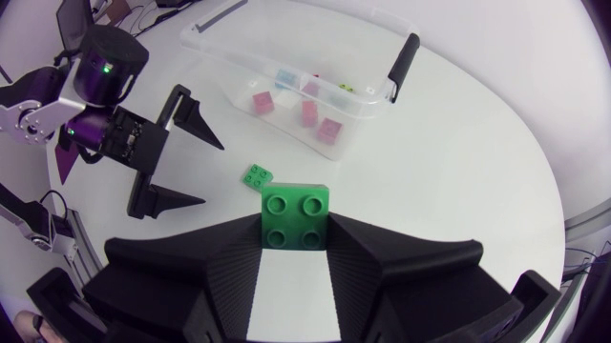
[INFO] grip width for the green duplo brick (millimeters): 30
[INFO] the green duplo brick/the black handle farther from lens: black handle
[INFO] the black handle at [404, 57] to the container at [220, 77] dist (millimeters): 261
